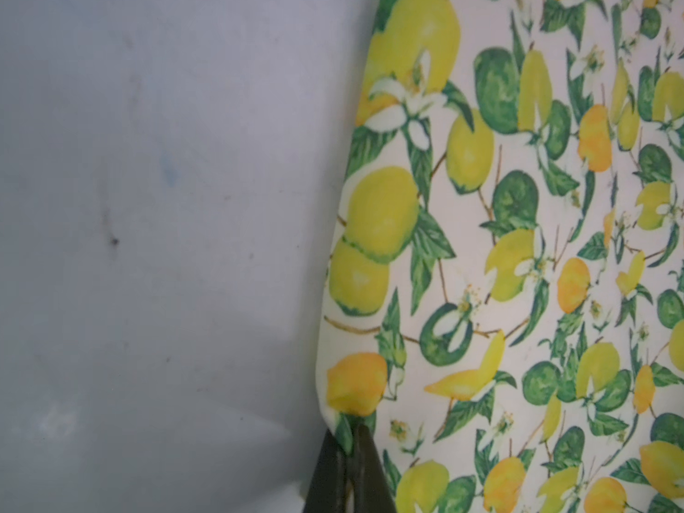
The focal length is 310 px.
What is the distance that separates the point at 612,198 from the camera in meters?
0.138

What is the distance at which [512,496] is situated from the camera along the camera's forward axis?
0.136 metres

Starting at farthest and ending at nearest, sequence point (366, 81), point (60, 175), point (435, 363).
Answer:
point (435, 363) → point (366, 81) → point (60, 175)

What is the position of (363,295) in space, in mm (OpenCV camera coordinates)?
(7, 11, 91)

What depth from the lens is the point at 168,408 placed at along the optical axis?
0.075 metres

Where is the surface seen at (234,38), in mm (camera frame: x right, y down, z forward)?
(-24, -45, 70)

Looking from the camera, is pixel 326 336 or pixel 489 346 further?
pixel 489 346

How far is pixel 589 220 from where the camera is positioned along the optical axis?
5.22 inches

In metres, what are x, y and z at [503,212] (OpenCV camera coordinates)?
(0.057, -0.014, 0.110)

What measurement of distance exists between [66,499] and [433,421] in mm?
103

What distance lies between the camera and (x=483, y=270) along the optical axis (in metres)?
0.110

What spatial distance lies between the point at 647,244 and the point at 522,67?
117 millimetres

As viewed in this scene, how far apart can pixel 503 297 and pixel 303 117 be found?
9.3 centimetres

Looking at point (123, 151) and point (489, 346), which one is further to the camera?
point (489, 346)

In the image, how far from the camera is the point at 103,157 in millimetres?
63

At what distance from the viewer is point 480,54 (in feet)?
0.313

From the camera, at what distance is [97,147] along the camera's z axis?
2.48 inches

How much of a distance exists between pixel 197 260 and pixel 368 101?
0.058 m

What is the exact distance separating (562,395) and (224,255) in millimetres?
155

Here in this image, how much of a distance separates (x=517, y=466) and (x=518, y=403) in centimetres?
3.0

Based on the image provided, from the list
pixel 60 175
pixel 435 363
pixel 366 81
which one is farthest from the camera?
pixel 435 363

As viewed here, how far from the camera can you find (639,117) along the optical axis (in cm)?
14.1

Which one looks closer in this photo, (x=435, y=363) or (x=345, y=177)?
(x=345, y=177)
